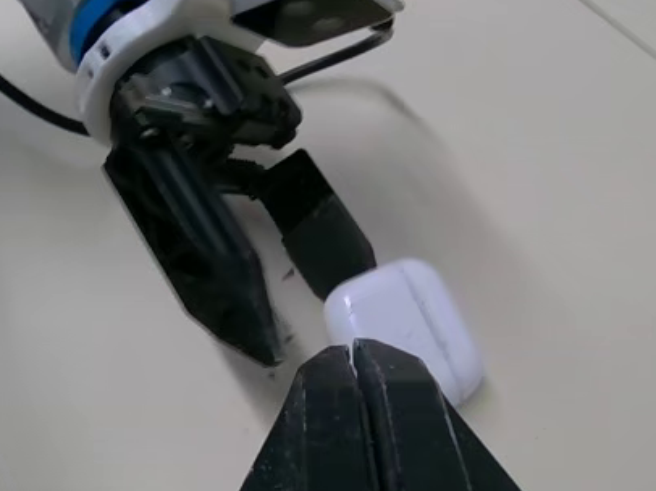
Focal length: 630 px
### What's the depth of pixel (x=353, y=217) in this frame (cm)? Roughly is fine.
23 centimeters

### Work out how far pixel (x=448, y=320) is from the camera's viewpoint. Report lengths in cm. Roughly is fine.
20 centimeters

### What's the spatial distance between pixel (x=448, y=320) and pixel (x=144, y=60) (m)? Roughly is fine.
0.12 meters

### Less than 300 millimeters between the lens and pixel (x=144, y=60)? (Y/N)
Y

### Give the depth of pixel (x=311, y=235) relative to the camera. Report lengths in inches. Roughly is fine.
9 inches

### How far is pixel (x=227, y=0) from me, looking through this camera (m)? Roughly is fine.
0.19 meters

